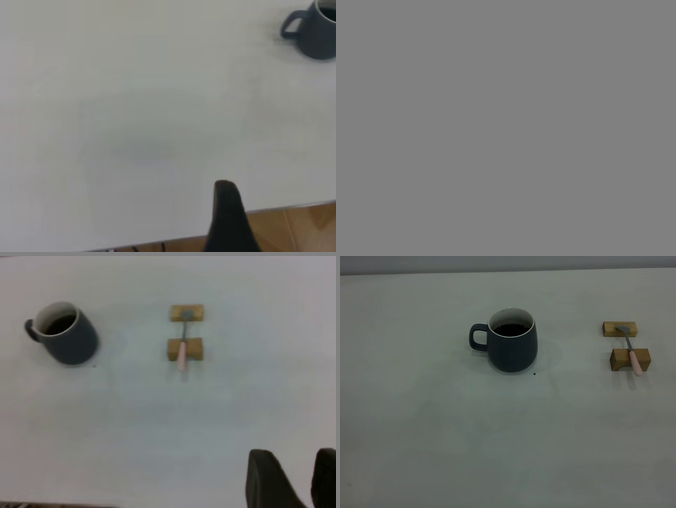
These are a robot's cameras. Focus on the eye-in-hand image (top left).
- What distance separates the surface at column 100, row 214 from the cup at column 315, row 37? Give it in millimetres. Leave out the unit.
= 444
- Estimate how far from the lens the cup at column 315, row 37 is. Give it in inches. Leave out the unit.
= 21.2
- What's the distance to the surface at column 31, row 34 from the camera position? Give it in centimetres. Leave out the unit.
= 60.5
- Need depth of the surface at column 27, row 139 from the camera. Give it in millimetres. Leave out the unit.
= 516
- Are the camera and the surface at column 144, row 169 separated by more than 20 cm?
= yep
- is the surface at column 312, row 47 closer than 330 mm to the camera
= nope
